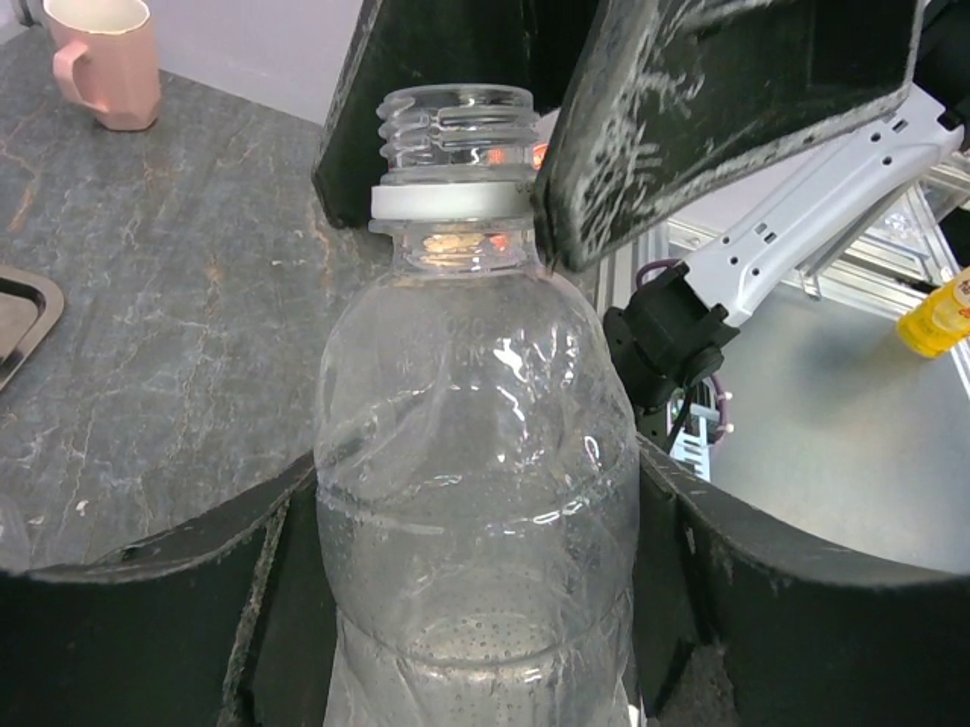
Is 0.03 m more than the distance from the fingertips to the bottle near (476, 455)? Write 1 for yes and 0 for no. 0
